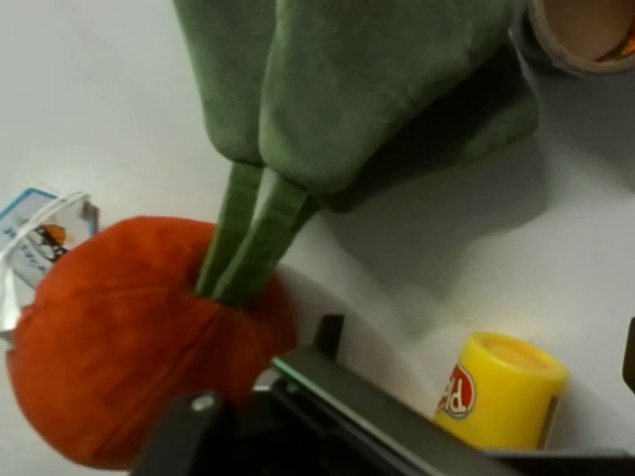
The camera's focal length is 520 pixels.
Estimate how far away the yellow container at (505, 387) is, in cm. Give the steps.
Physical span ≈ 3.6 cm
Edge pixels: (450, 377), (554, 411)
Apparent span = √((554 − 450)² + (411 − 377)²) = 109 px
Depth = focal length × physical span / apparent span = 520 × 3.6 / 109 = 17.2 cm
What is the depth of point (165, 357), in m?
0.133
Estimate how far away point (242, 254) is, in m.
0.145
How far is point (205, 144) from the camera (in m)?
0.181
